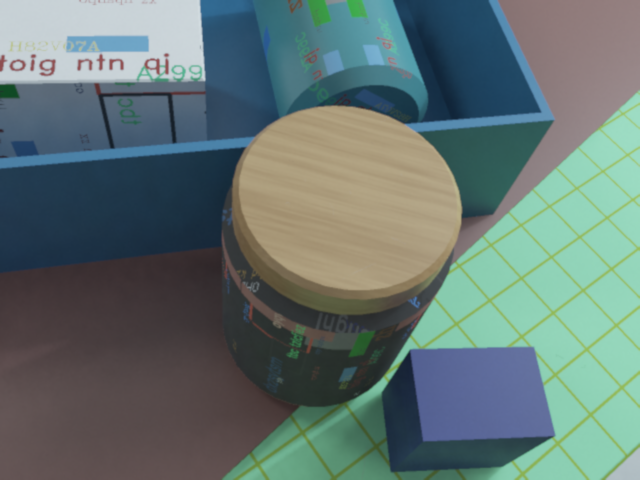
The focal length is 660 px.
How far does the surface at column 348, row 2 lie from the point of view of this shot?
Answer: Approx. 305 mm.
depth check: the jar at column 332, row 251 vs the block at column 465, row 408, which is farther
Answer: The block.
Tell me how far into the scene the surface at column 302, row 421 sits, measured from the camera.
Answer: Approx. 282 mm.
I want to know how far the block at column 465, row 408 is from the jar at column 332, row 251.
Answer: Approx. 84 mm.
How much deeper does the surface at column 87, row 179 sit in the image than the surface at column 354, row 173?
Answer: Approx. 36 mm.
